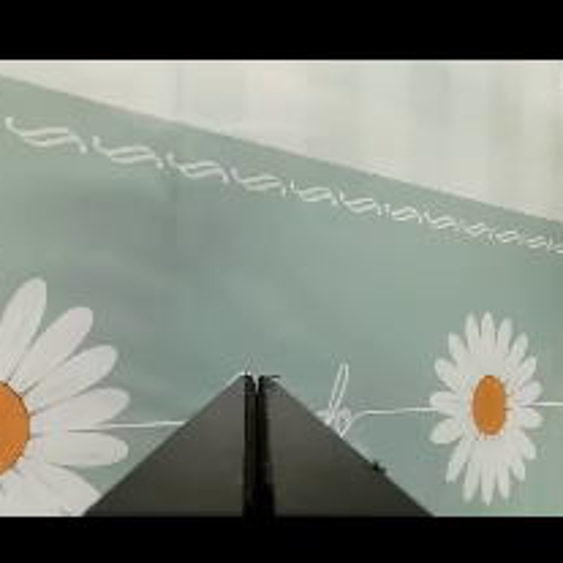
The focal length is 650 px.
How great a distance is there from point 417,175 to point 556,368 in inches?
7.46

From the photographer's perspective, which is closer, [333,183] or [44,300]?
[44,300]

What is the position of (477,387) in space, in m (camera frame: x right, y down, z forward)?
(0.125, 0.068, 0.418)

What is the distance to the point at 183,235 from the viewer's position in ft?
0.964

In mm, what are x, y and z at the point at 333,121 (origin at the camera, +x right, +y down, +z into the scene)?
(28, -86, 355)

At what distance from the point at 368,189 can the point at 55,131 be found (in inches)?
6.96

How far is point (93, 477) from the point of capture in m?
0.260

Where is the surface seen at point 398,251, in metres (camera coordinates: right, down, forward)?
(0.068, -0.017, 0.381)

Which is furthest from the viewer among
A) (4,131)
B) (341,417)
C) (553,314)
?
(553,314)

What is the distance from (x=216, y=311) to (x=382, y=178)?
13.7 centimetres

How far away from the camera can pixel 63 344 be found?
256 millimetres

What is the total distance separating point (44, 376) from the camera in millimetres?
251

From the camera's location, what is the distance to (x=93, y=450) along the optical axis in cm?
26.1

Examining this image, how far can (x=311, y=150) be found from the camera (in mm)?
345

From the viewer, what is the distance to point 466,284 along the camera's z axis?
0.418 metres

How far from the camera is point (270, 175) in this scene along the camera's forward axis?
1.072 feet

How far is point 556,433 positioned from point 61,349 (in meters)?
0.365

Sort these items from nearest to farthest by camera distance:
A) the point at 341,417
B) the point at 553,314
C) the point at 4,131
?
the point at 4,131 < the point at 341,417 < the point at 553,314

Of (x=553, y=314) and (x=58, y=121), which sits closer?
(x=58, y=121)

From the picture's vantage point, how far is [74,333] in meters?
0.259

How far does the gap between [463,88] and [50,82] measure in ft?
0.887

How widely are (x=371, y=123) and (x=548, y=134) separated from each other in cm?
18.3

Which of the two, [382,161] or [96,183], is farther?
[382,161]
